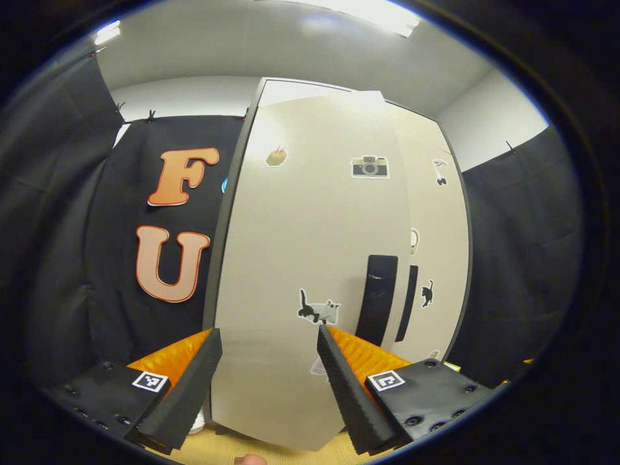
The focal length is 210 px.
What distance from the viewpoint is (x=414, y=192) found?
0.37 metres

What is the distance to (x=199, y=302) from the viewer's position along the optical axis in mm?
637

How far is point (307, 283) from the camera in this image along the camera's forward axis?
0.28 m

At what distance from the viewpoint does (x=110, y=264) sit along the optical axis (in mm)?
510

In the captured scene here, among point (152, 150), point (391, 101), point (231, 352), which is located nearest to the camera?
point (231, 352)

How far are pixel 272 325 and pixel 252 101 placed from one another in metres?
0.51

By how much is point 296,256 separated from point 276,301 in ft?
0.26

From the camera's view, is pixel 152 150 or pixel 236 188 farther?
pixel 152 150

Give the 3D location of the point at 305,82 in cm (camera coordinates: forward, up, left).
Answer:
(41.8, 45.7, -1.7)

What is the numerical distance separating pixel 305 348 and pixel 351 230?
0.682 feet

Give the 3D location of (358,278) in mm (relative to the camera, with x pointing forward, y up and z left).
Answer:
(281, -73, -70)

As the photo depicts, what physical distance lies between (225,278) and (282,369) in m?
0.19

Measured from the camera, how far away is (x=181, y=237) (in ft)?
2.09

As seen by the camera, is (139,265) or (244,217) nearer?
(244,217)

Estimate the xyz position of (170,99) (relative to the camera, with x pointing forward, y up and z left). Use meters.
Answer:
(0.733, 0.887, 0.728)

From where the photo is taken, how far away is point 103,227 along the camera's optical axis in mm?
486

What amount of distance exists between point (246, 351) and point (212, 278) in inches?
5.51

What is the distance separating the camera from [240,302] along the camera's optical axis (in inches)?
10.60

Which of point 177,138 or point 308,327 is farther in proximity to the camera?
point 177,138

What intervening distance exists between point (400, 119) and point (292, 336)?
0.60 metres

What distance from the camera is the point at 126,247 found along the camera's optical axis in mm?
563

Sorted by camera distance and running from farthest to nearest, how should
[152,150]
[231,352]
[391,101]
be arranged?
[152,150]
[391,101]
[231,352]

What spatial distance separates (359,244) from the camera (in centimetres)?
29.1
